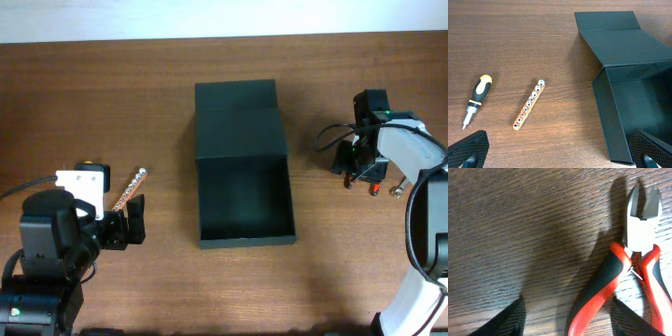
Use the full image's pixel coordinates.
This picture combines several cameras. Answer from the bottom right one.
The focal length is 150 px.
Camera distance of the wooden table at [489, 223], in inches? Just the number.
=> 3.3
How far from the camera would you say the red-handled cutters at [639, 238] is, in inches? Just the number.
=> 2.7
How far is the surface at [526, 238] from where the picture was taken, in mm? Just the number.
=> 84
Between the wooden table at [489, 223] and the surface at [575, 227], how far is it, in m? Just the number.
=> 0.046
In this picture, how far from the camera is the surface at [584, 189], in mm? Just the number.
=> 73
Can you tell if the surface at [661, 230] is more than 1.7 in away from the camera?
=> yes
